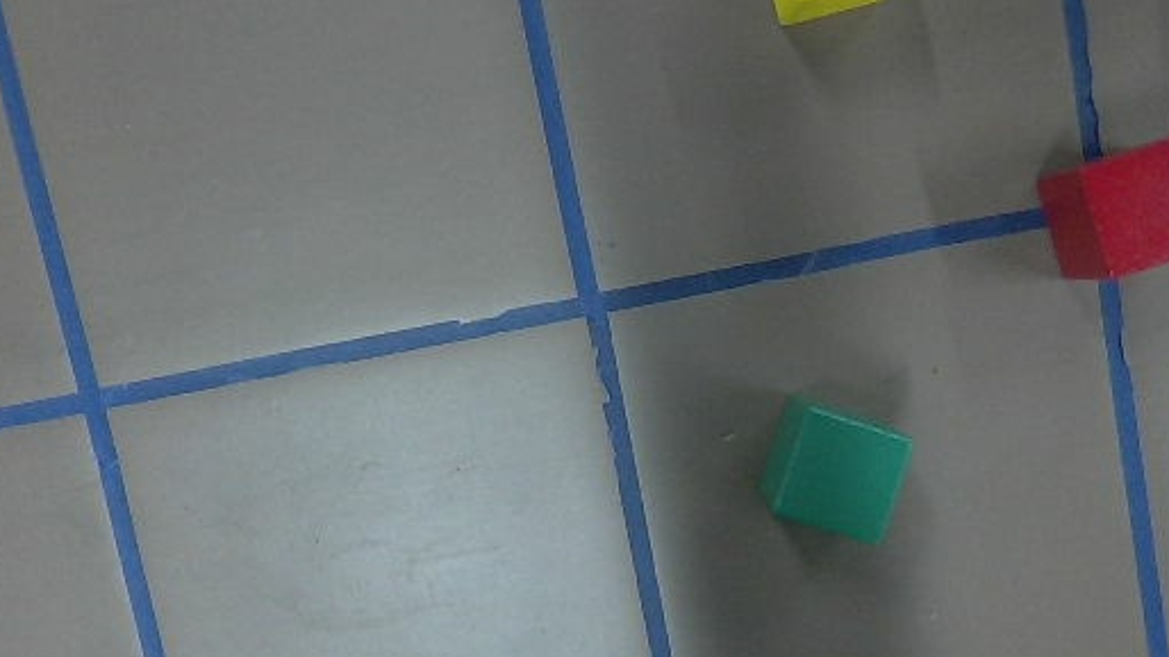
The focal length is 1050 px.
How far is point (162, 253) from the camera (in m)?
0.481
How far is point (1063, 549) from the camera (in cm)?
50.6
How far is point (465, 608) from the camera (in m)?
0.503
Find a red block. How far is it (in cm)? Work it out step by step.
Location: (1124, 214)
Edges: (1112, 158), (1145, 269)
Size in pixels = √((1145 − 1112)² + (269 − 158)²) = 116 px
True size ≈ 4.9 cm
Distance from the camera = focal length × true size ÷ size in pixels = 1050 × 4.9 ÷ 116 = 44.4 cm
